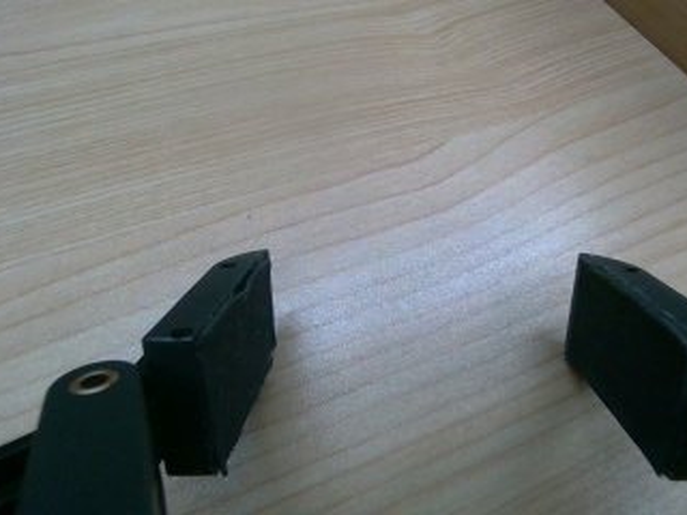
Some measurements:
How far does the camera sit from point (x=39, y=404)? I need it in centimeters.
10.4 cm
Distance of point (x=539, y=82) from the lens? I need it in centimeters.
14.4 cm
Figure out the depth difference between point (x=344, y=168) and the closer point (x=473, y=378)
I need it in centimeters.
3.1 cm
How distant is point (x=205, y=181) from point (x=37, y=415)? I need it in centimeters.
6.7 cm
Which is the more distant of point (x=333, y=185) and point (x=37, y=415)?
Point (x=333, y=185)
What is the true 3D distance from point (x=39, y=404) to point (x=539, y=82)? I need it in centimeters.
16.0 cm
